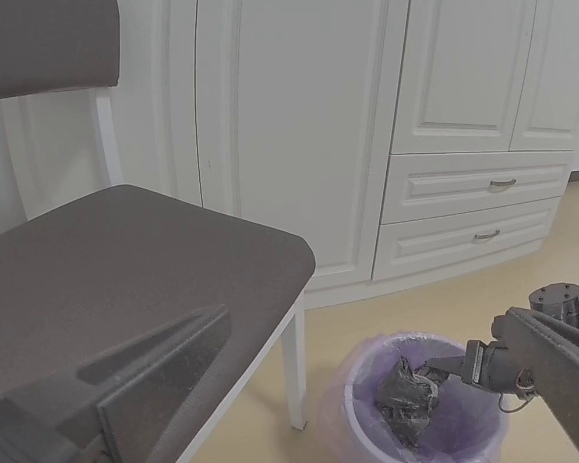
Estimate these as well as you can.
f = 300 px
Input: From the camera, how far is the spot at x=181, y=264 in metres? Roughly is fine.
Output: 0.31 m
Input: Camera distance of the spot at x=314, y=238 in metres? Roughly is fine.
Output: 0.71 m
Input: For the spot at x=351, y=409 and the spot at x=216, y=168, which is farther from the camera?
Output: the spot at x=216, y=168
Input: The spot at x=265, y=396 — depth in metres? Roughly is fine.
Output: 0.63 m
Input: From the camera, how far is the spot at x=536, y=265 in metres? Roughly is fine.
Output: 0.90 m
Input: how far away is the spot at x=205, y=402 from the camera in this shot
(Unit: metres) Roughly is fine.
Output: 0.20 m
